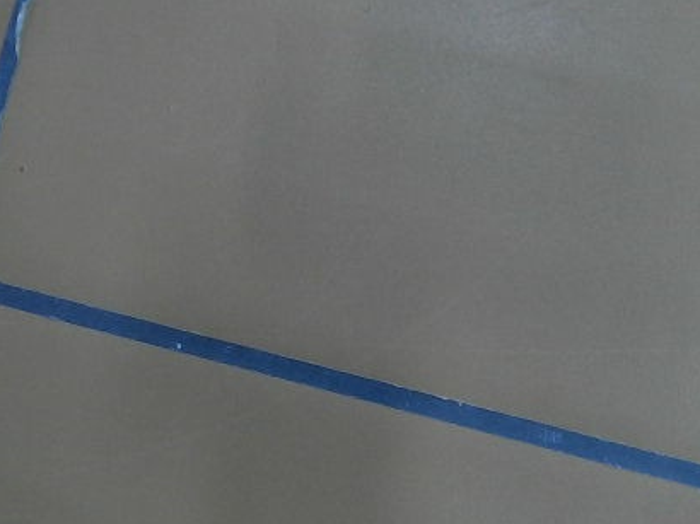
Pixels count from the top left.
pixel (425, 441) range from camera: 34 centimeters.
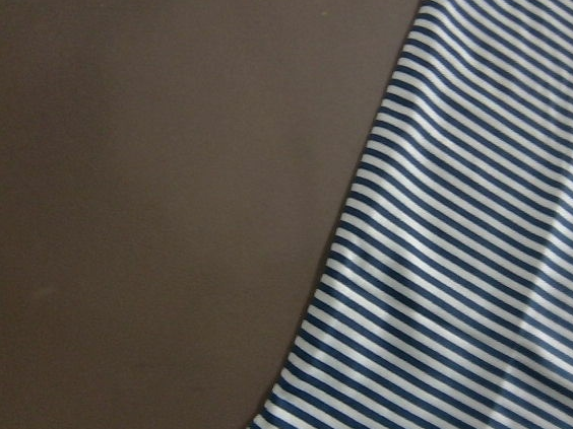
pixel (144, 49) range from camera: 18 centimeters.
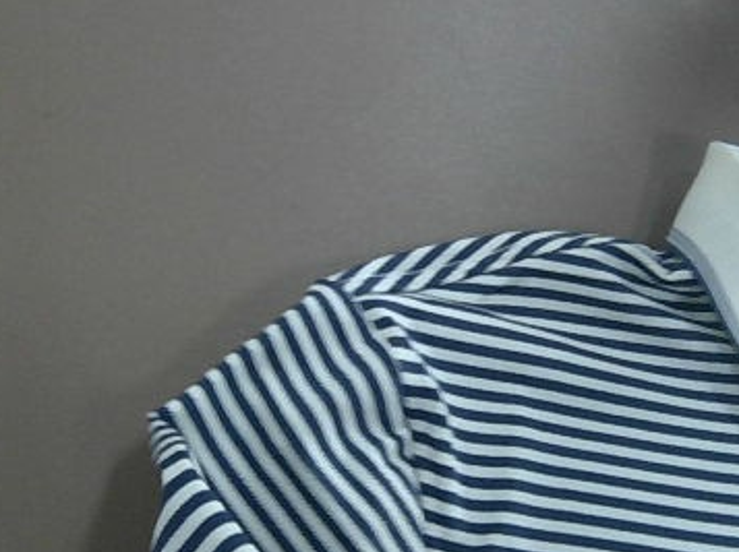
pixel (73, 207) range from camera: 26 centimeters.
